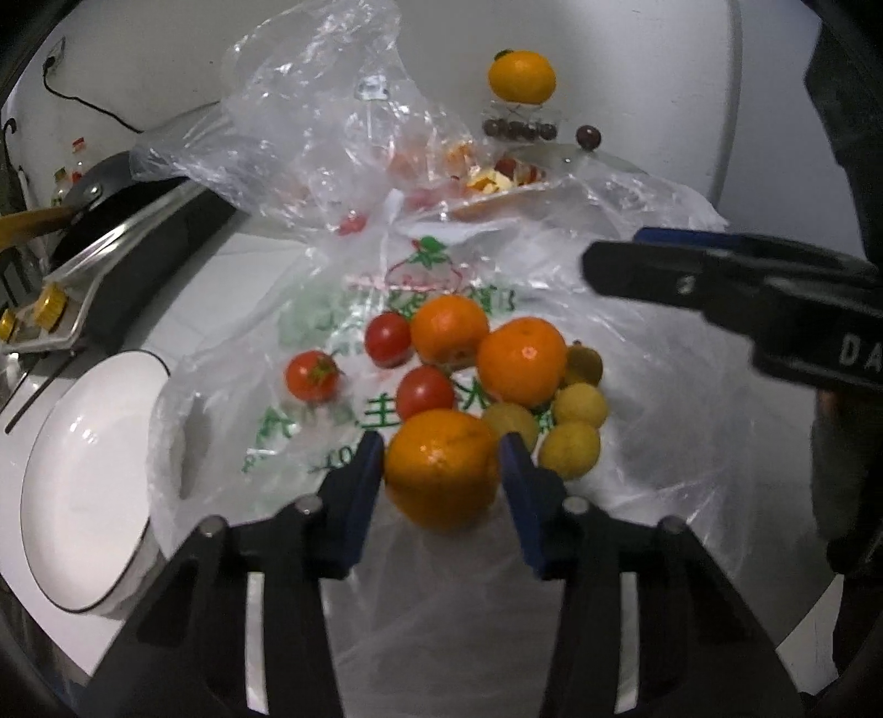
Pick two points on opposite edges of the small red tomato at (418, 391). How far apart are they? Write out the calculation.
Physical size ≈ 2.6 cm
Opposite edges: (395, 397), (451, 383)
Apparent size = √((451 - 395)² + (397 - 383)²) = 58 px
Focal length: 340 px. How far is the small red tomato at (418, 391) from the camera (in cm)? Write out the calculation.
Distance from the camera = focal length × physical size / apparent size = 340 × 2.6 / 58 = 15.2 cm
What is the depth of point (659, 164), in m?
0.522
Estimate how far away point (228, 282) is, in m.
0.269
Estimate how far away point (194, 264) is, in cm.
30.6
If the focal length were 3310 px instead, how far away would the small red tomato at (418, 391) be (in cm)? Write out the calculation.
Distance from the camera = focal length × physical size / apparent size = 3310 × 2.6 / 58 = 148.4 cm
